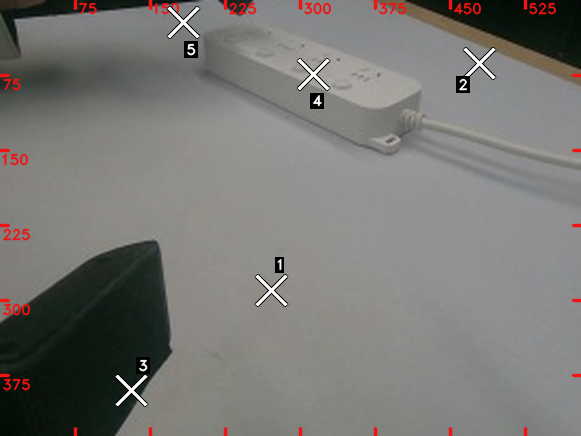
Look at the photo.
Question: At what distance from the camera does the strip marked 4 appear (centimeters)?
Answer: Approx. 35.1 cm.

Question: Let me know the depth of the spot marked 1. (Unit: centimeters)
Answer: Approx. 22.4 cm.

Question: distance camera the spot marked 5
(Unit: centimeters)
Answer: Approx. 52.8 cm.

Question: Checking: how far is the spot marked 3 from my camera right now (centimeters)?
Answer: Approx. 7.9 cm.

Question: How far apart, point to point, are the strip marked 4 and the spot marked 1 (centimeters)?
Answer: Approx. 19.4 cm.

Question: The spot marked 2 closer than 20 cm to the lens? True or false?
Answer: False.

